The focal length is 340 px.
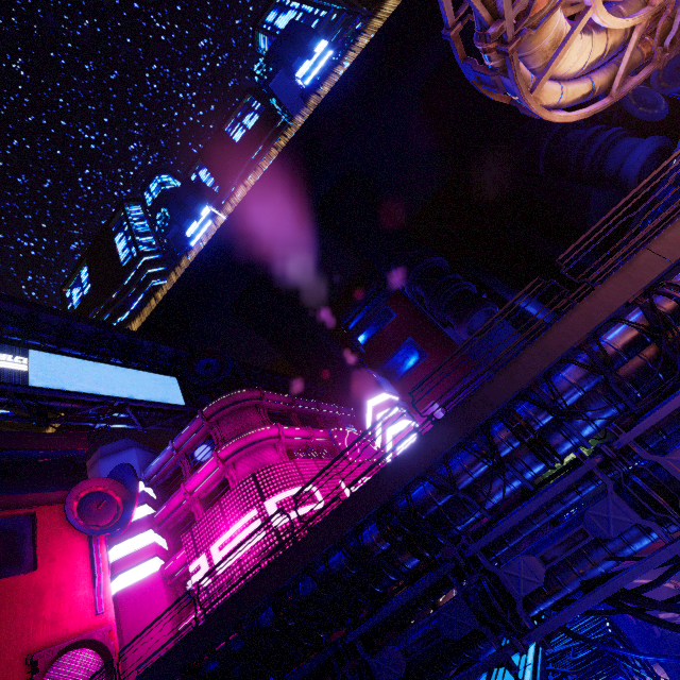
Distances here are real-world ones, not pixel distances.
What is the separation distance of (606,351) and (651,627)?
1819 inches

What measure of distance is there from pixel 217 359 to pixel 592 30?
35.1m

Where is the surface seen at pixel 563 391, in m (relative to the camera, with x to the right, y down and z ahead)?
(5.90, 1.36, 8.98)

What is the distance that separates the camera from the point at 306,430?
118 ft

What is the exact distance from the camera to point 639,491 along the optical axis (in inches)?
341

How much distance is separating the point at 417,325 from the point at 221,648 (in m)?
53.8

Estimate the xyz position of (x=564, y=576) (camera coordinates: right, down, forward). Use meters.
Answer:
(5.94, 6.25, 8.98)

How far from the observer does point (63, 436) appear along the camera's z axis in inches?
1032

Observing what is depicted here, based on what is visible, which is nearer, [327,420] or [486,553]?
[486,553]

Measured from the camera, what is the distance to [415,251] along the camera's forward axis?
171 ft

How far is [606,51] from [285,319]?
192 ft

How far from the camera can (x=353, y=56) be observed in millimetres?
60438

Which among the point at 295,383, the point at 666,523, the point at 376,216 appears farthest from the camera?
the point at 376,216

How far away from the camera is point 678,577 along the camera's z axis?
132 feet

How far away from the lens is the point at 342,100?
56.8 m

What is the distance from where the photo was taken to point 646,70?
10969 millimetres

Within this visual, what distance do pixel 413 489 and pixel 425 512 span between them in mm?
714

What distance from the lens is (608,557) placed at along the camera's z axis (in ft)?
28.6

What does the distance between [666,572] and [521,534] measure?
10.4ft

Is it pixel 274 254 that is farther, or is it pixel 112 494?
pixel 274 254

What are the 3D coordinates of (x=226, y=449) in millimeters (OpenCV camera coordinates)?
(-9917, 9637, 29797)

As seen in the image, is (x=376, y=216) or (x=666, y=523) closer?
(x=666, y=523)

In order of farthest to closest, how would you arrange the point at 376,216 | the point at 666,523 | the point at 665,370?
the point at 376,216
the point at 665,370
the point at 666,523
